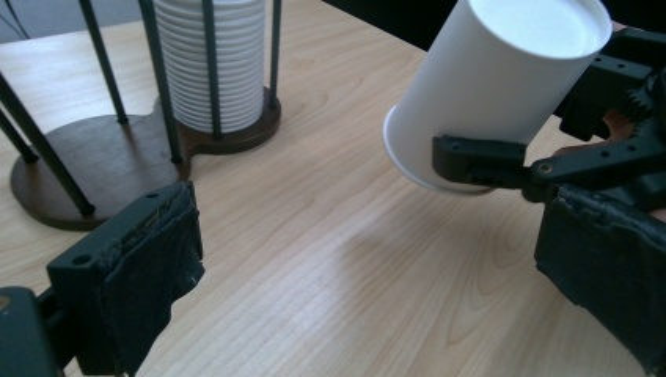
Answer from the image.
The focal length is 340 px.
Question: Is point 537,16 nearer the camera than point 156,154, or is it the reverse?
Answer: point 537,16

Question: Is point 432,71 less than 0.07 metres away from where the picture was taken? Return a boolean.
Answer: false

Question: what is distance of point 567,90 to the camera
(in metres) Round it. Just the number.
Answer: 0.14

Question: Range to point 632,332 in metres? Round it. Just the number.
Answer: 0.07

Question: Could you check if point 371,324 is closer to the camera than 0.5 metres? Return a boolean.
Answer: true

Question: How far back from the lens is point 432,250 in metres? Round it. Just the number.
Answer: 0.24

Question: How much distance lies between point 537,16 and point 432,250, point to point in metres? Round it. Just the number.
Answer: 0.16

